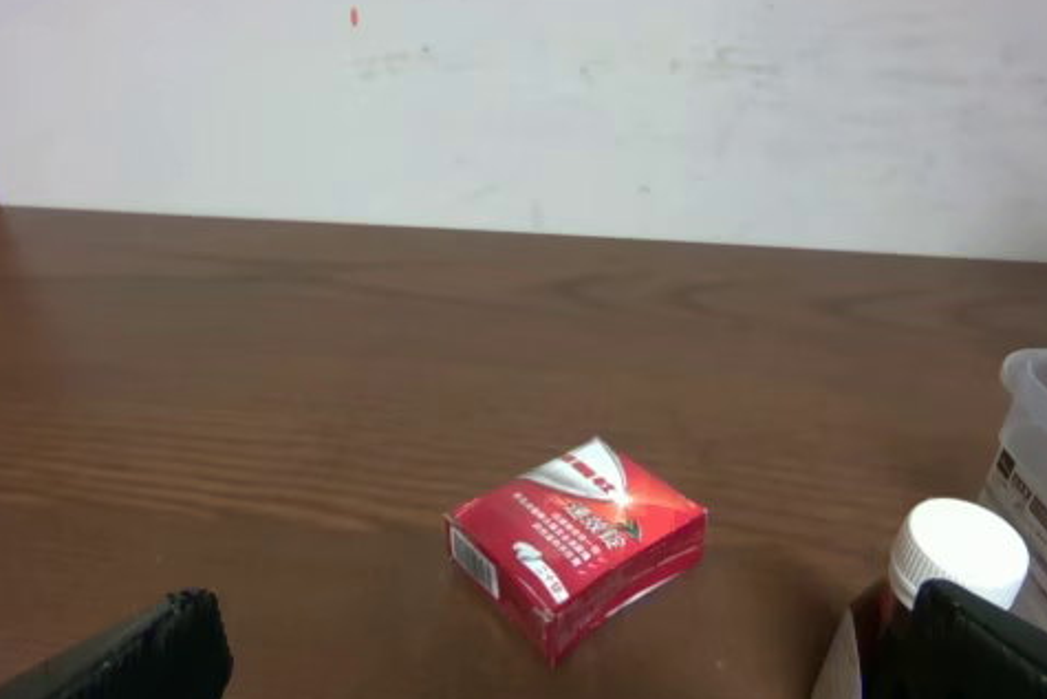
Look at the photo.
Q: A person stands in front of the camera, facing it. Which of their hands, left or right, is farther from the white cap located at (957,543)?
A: right
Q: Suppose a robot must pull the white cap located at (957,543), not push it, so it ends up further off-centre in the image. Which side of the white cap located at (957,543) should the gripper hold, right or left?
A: right
